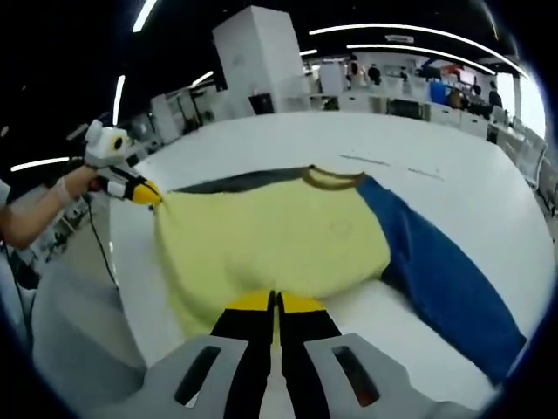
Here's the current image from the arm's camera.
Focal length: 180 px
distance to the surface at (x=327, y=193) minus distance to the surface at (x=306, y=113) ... -0.644 meters.
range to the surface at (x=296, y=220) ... 0.283 meters.
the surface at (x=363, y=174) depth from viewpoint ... 0.332 meters.
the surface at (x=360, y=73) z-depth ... 3.055 meters.
